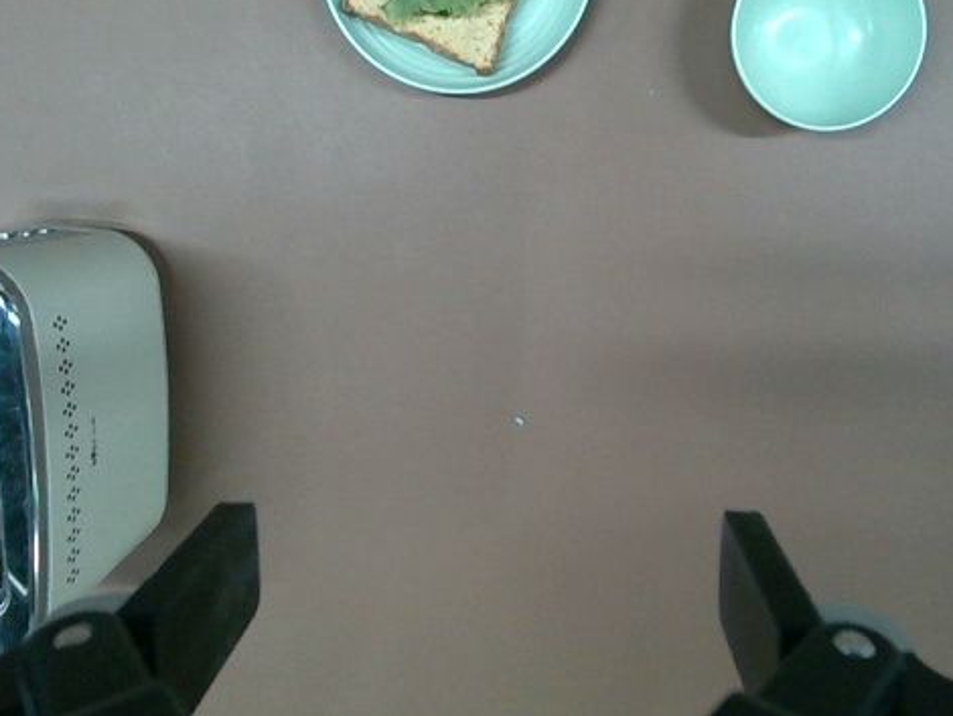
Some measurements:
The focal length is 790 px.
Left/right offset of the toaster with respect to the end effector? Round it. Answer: left by 0.28 m
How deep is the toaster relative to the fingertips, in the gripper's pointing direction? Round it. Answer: 0.27 m
